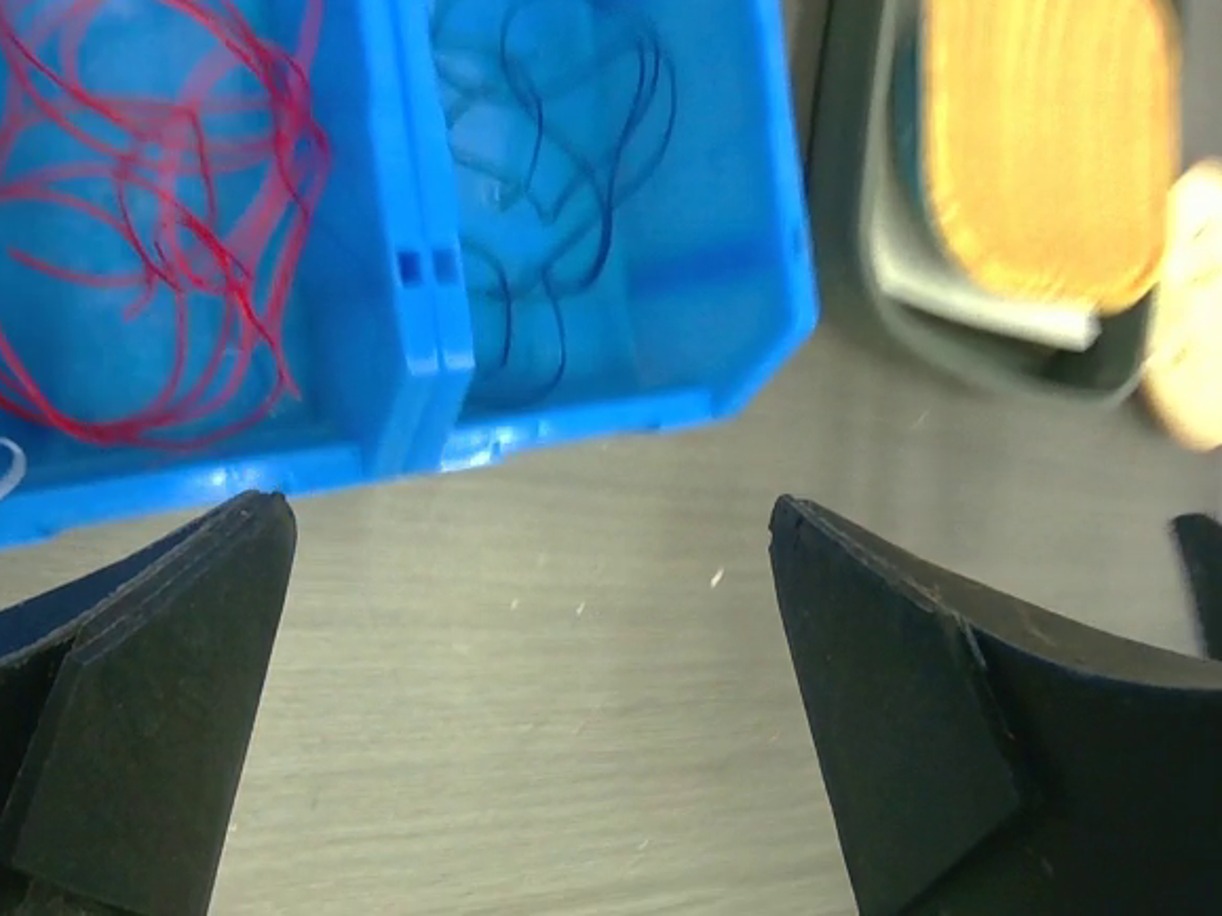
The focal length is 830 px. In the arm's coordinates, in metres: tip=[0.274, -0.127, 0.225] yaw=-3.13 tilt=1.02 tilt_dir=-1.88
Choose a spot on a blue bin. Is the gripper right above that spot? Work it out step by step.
Blue bin: pixel (543, 13)
Spot straight below the gripper: (326, 493)
Error right in the image ≈ 0.100 m
Error up in the image ≈ 0.215 m
Image right, in the arm's axes = (cos(yaw), sin(yaw)) = (cos(-3.13), sin(-3.13)) = (-1.000, -0.012)
Image up, in the arm's axes = (-sin(yaw), cos(yaw)) = (0.012, -1.000)
Move = error right × image right + error up × image up = 0.100 × (-1.000, -0.012) + 0.215 × (0.012, -1.000) = (-0.097, -0.216) m
New position = tip + move = (0.274, -0.127) + (-0.097, -0.216) = (0.177, -0.343) m
Distance to move = √((-0.097)² + (-0.216)²) = 0.237 m
Lined up (within 0.02 m)? 0.237 ≥ 0.02, so no
